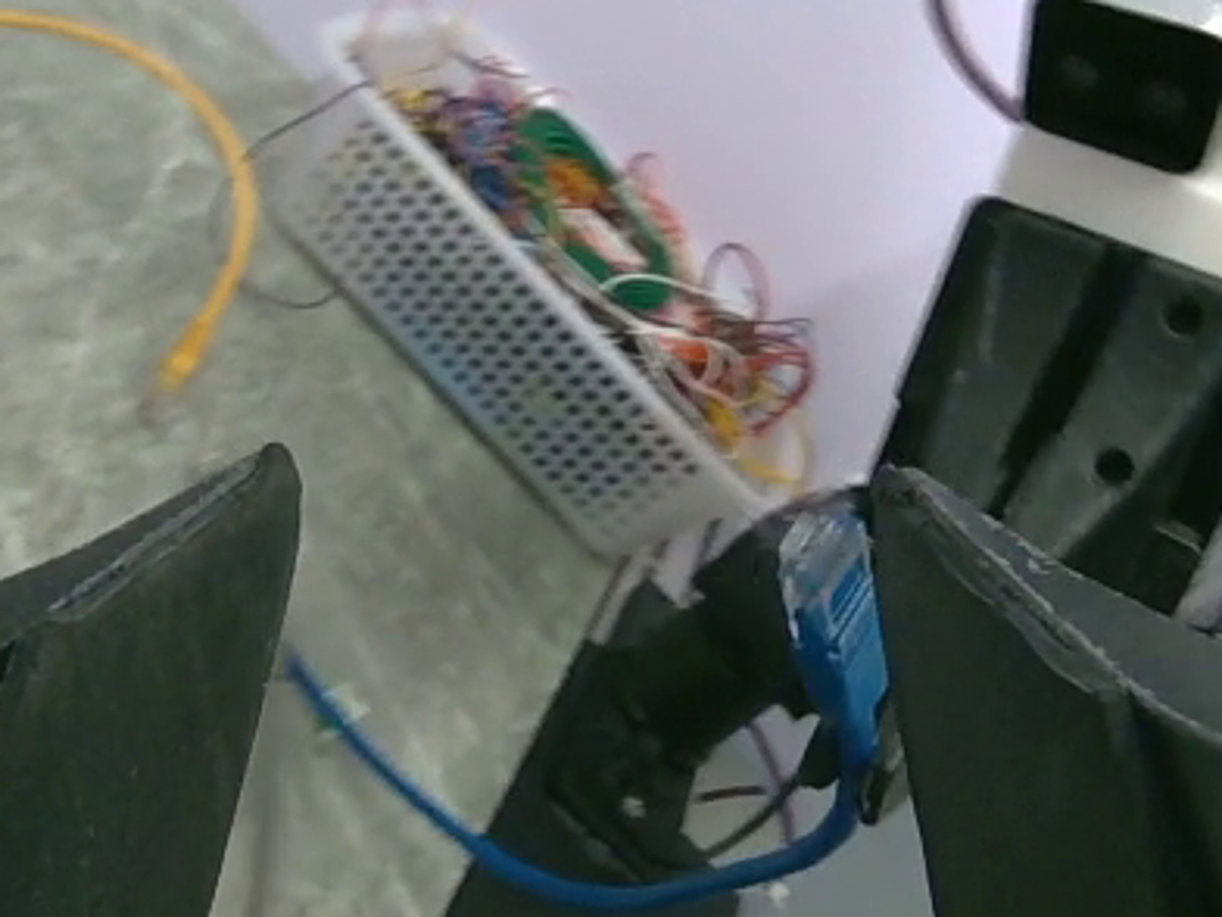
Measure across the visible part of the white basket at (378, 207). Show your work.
True size ≈ 31.8 cm
Opposite edges: (330, 24), (638, 544)
Size in pixels = √((638 - 330)² + (544 - 24)²) = 604 px
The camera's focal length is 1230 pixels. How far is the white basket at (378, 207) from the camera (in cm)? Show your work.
Depth = focal length × true size / size in pixels = 1230 × 31.8 / 604 = 64.8 cm
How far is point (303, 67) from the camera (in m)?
0.838
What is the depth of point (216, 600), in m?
0.122
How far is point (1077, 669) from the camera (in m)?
0.085
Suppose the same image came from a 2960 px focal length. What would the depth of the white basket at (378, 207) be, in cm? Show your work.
Depth = focal length × true size / size in pixels = 2960 × 31.8 / 604 = 155.8 cm
